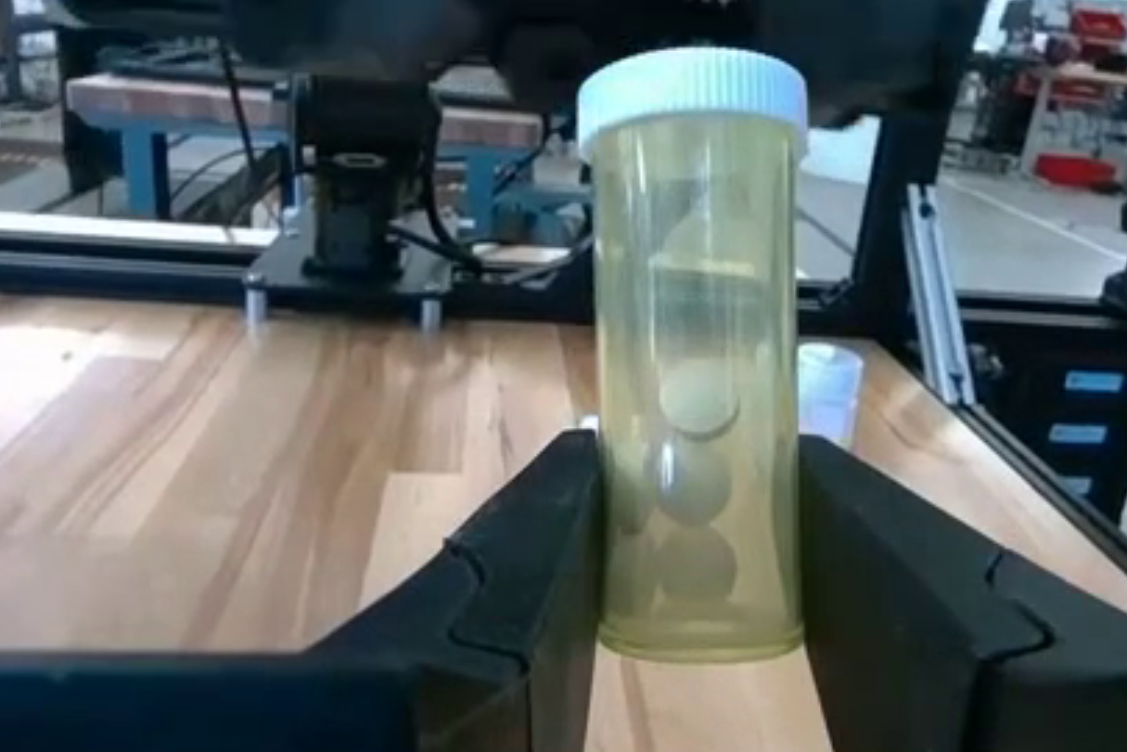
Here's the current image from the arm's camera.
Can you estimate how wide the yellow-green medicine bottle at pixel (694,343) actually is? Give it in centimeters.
Roughly 2.1 centimeters.
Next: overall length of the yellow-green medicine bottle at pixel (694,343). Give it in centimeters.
Best guess, 6.3 centimeters.
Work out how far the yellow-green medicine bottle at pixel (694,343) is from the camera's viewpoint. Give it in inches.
Looks like 3.7 inches.
